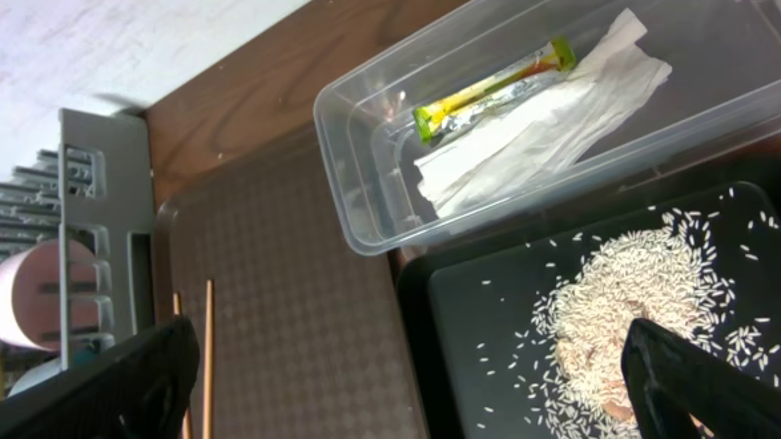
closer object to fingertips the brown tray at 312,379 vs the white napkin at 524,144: The white napkin.
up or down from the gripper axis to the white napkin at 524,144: Down.
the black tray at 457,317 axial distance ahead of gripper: 8.3 inches.
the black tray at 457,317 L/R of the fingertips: Right.
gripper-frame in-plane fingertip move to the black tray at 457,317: Right by 1.6 inches, down by 6.5 inches.
